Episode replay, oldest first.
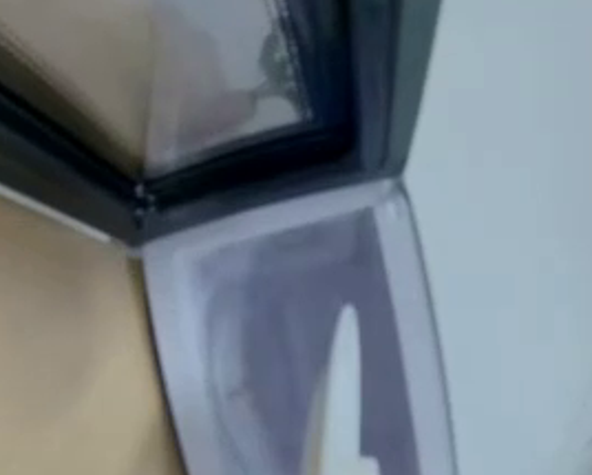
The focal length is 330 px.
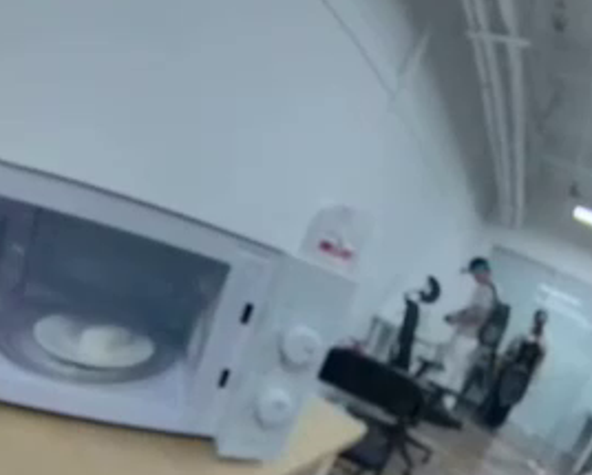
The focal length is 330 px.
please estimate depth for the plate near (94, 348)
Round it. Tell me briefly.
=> About 35 centimeters from the camera.
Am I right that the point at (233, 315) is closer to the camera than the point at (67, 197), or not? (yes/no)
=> No.
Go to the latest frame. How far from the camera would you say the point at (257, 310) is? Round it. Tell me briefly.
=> It's 33 centimeters away.
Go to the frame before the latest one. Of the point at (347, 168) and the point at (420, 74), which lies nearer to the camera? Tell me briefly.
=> That's the point at (420, 74).
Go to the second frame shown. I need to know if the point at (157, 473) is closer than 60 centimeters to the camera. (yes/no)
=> Yes.
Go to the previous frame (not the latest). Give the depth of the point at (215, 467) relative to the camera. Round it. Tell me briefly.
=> That's 24 centimeters.
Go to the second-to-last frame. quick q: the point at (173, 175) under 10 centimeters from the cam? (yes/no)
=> No.
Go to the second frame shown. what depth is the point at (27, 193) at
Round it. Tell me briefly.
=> Maybe 26 centimeters.
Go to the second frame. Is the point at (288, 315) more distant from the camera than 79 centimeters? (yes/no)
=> No.
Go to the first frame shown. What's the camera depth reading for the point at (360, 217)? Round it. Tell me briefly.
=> Depth: 27 centimeters.
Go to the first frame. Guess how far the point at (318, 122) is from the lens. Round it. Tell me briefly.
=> Roughly 21 centimeters.
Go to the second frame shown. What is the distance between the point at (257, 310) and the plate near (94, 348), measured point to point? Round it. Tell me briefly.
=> About 21 centimeters, straight-line.
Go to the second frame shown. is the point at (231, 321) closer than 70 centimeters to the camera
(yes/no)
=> Yes.
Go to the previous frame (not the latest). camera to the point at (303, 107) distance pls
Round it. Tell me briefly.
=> About 20 centimeters.
